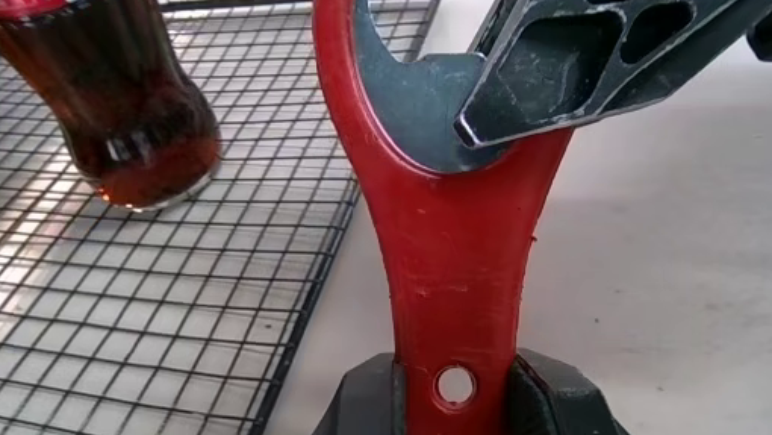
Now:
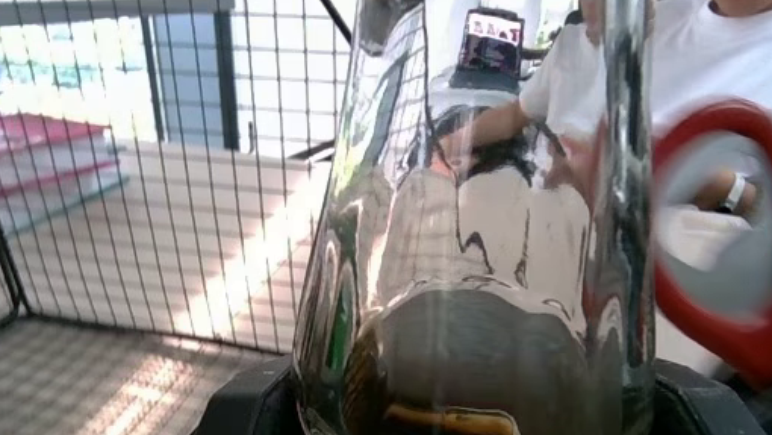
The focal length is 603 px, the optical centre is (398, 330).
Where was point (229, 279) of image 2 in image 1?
out of view
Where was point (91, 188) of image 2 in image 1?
out of view
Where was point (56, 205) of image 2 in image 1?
out of view
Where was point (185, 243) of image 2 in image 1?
out of view
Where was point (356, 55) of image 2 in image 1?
out of view
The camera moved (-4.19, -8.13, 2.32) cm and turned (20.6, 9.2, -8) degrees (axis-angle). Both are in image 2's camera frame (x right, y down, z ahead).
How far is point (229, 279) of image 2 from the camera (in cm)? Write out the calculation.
Same point in image 1: out of view, so can't triangulate
Depth ≈ 39.9 cm
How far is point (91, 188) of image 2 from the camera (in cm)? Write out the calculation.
Same point in image 1: out of view, so can't triangulate
Depth ≈ 51.6 cm
